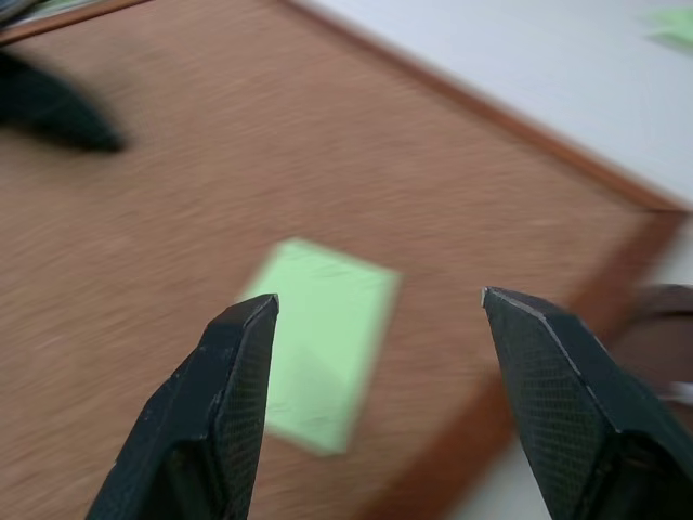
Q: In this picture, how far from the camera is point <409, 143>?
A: 22.5 cm
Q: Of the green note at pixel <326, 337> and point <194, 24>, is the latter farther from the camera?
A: yes
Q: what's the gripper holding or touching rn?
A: Nothing that I can see.
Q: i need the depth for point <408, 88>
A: 25.8 cm
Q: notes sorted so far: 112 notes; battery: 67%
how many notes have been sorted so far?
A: 112 notes have been sorted so far.
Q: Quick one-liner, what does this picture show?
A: A blurry view between two open, dark gripper fingers of a green note-like rectangle on a brown board.
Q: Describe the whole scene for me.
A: Two dark gripper fingers reach in from the bottom over a brown, cork-like board with a reddish-brown border. A pale green rectangular piece, like a paper note, lies on the board, and a white surface with another bit of green is at the upper right. A dark object pokes in at the upper left, and the background is blurry.
